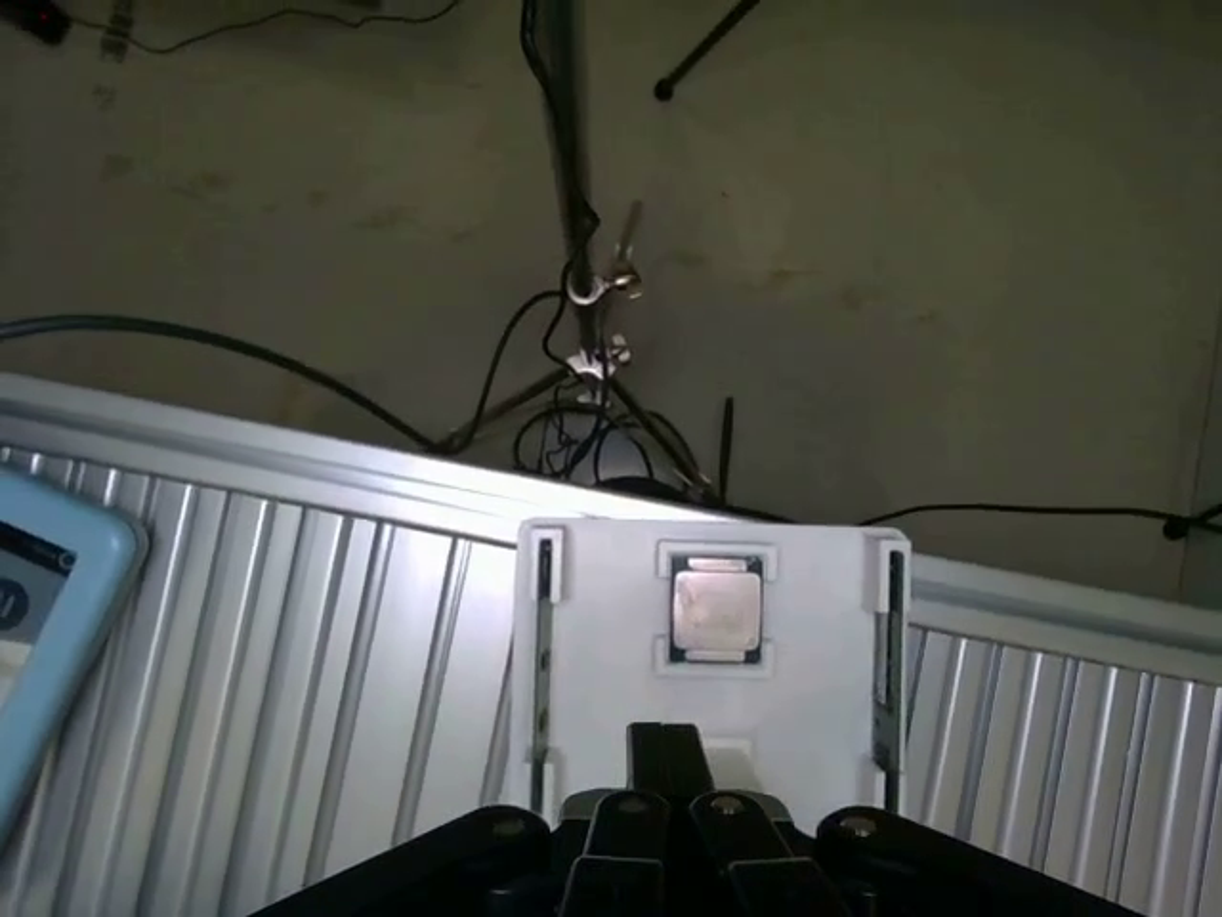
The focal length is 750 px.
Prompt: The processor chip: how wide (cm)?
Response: 4.2 centimeters

